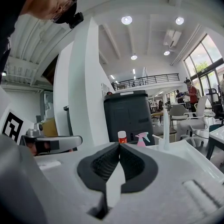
Does the spray bottle @ x=140, y=138 fall at a range of less than 250 millimetres from the camera? (yes/no) no
Looking at this photo, what's the depth of the point at x=70, y=103? Roughly is fine. Tell me briefly. The camera is 491 millimetres from the point at x=70, y=103.
Please verify whether the lens is less than 300 millimetres from the point at x=84, y=93. (yes/no) no
What distance is the point at x=75, y=63 from the camera at? Roughly is fine. Tell me briefly. Its depth is about 464 millimetres.
Compute the depth of the point at x=138, y=105 in camera coordinates. Roughly is fine. Tell me briefly. It's 661 millimetres away.
distance camera the point at x=106, y=119
Roughly is fine. Tell me briefly. Close to 723 millimetres.
Would you say the point at x=92, y=125 or the point at x=66, y=133 is farther from the camera? Tell me briefly. the point at x=66, y=133
